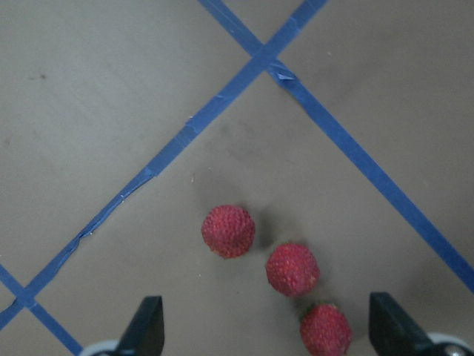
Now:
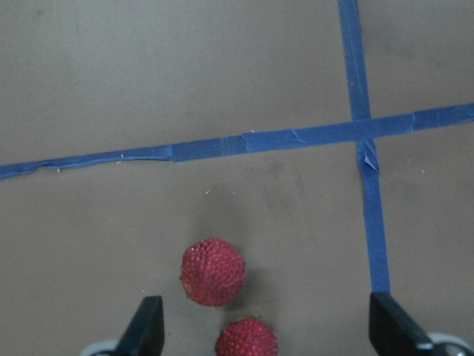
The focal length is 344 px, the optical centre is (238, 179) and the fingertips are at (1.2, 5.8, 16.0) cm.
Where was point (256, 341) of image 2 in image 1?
[287, 257]
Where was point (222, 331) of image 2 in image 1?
[265, 266]
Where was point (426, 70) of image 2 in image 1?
out of view
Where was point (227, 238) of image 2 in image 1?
[227, 201]
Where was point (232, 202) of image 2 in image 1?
[213, 174]
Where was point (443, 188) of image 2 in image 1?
[352, 53]
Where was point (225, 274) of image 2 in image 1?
[230, 227]
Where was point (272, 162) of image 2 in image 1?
[219, 128]
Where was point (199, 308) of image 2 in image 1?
[245, 262]
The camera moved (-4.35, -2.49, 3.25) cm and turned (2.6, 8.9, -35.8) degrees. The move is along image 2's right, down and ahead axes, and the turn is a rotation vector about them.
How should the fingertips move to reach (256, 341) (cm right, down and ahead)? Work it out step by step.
Match in image 1: (287, 257)
Lens distortion: small
Without the rotation = (287, 257) rotated by (-2.6, -8.9, 35.8) degrees = (177, 271)
Disparity in x = 177 - 256 = -79 px
Pixels from centre = 177 - 238 = -61 px
Depth = (focal length × move right - pixels from centre × move ahead) / disparity = (344 × (-4.35) - (-61) × 3.25) / (-79) = (-1496.4 - (-198.25)) / (-79) = -1298.15 / (-79) = 16.4 cm
Right of the camera = (x - centre x) × depth / focal length = (256 - 238) × 16.4 / 344 = 0.9 cm
Down from the camera = (y - centre y) × depth / focal length = (341 - 179) × 16.4 / 344 = 7.7 cm
From the fingertips = (right, down, depth) - fingertips = (0.9, 7.7, 16.4) - (1.2, 5.8, 16.0) = (-0.3, 1.9, 0.4) cm
If I closed now, would that point be between the fingertips? no
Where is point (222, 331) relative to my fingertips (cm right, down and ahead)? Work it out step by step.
Match in image 1: (265, 266)
Lens distortion: small
Without the rotation = (265, 266) rotated by (-2.6, -8.9, 35.8) degrees = (153, 266)
Disparity in x = 153 - 222 = -69 px
Pixels from centre = 153 - 238 = -85 px
Depth = (focal length × move right - pixels from centre × move ahead) / disparity = (344 × (-4.35) - (-85) × 3.25) / (-69) = (-1496.4 - (-276.25)) / (-69) = -1220.15 / (-69) = 17.7 cm
Right of the camera = (x - centre x) × depth / focal length = (222 - 238) × 17.7 / 344 = -0.8 cm
Down from the camera = (y - centre y) × depth / focal length = (331 - 179) × 17.7 / 344 = 7.8 cm
From the fingertips = (right, down, depth) - fingertips = (-0.8, 7.8, 17.7) - (1.2, 5.8, 16.0) = (-2.0, 2.0, 1.7) cm
If I closed now, would that point be between the fingertips? no
